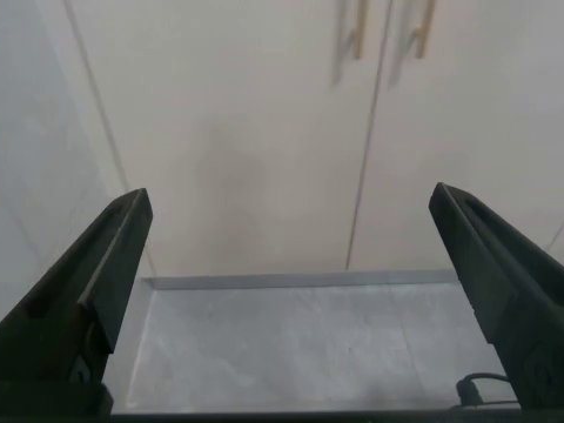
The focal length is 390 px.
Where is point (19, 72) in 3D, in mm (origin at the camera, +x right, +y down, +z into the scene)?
(-297, -158, 414)

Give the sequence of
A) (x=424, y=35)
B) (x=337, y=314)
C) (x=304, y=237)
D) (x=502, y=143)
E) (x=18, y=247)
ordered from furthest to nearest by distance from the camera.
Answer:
(x=337, y=314)
(x=304, y=237)
(x=502, y=143)
(x=424, y=35)
(x=18, y=247)

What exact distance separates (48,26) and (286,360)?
2.244 feet

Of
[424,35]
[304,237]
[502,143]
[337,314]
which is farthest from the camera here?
[337,314]

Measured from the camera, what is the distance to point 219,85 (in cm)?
53.2

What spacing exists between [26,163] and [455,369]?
805mm

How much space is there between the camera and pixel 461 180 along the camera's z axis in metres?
0.68

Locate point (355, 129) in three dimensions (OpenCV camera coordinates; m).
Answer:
(0.114, -0.126, 0.596)

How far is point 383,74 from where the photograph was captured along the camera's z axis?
21.39 inches

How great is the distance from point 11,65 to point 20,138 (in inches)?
3.11

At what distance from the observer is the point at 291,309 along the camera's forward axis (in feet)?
2.78

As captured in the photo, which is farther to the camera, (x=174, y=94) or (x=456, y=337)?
(x=456, y=337)

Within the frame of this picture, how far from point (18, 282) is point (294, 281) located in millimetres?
578

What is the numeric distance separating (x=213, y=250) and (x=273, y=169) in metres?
0.22

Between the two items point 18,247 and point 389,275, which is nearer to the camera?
point 18,247

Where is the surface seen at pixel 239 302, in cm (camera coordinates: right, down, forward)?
(-9.7, 20.8, 85.8)

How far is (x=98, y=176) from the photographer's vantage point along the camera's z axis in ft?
1.96

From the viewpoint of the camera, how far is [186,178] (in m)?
0.62

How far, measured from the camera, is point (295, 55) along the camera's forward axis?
0.52m

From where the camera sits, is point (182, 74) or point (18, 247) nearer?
point (18, 247)

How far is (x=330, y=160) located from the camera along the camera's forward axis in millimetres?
628

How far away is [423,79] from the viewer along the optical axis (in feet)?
1.81

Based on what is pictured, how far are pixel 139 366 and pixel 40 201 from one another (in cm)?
43.6
